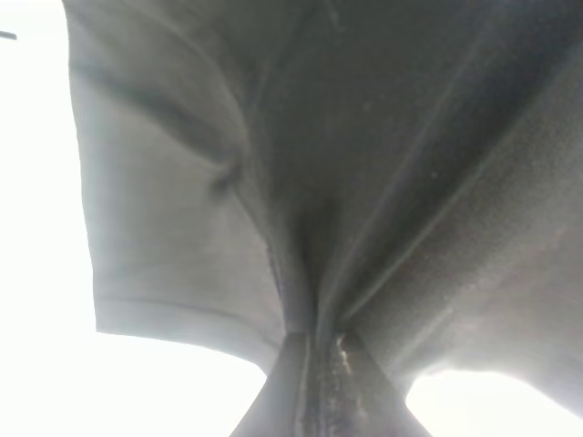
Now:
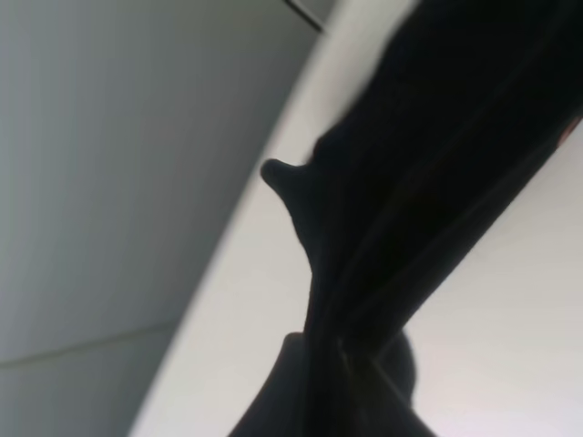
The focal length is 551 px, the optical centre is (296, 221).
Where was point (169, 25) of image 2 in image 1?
out of view
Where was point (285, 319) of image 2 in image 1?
out of view
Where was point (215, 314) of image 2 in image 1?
out of view
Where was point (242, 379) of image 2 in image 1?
out of view
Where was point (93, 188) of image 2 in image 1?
out of view
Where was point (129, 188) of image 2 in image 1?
out of view
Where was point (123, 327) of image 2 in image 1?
out of view
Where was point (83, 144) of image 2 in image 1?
out of view
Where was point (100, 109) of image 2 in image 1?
out of view
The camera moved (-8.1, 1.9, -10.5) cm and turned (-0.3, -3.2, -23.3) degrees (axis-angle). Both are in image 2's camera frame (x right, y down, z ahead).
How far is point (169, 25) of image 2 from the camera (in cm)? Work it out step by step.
Same point in image 1: out of view, so can't triangulate
Estimated depth ≈ 47.2 cm
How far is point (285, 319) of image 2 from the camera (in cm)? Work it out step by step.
Same point in image 1: out of view, so can't triangulate
Estimated depth ≈ 40.5 cm
